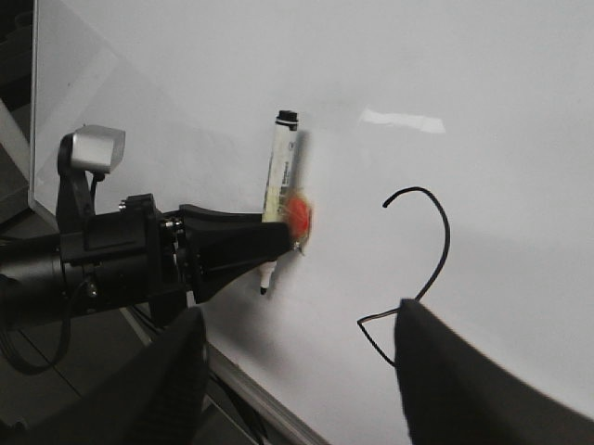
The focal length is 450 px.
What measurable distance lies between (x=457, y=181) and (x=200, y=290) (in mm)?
162

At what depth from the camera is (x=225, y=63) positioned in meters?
0.381

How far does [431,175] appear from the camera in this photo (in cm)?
25.4

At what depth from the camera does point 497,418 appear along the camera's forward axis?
0.218 ft

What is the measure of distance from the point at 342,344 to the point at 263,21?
0.243 meters

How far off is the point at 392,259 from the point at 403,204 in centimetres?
3.5

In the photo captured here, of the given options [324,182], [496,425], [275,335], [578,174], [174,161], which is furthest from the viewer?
[174,161]

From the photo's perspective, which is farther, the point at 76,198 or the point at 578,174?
the point at 76,198

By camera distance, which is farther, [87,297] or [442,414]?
[87,297]

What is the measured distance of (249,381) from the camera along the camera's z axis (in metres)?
0.390

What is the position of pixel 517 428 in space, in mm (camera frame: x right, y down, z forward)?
(30, 30, 63)

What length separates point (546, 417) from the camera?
0.066m

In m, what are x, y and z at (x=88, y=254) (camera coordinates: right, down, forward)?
(-0.123, 0.024, 0.266)

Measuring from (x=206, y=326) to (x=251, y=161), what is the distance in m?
0.173

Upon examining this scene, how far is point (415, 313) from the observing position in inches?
4.11

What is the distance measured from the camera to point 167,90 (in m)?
0.452

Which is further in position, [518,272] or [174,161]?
[174,161]

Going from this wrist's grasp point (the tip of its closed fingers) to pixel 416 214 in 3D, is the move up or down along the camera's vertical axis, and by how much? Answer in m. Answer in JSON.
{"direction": "up", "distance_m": 0.031}

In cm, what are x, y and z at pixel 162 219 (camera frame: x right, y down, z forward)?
(-8.7, 0.4, 28.6)

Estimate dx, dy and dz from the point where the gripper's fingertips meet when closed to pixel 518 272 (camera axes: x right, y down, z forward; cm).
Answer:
(10.7, -0.3, 10.8)

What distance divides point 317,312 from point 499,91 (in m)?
0.187

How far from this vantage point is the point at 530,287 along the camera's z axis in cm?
22.2

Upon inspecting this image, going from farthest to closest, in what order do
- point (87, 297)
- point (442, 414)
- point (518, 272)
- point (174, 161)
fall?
point (174, 161) > point (87, 297) > point (518, 272) > point (442, 414)

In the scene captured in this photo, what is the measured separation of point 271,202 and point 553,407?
25.4cm

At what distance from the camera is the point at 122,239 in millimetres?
270

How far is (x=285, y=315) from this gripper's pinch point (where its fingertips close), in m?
0.240

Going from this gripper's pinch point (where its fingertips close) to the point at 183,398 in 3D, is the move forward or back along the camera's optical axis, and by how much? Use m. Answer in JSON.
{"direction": "back", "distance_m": 0.023}
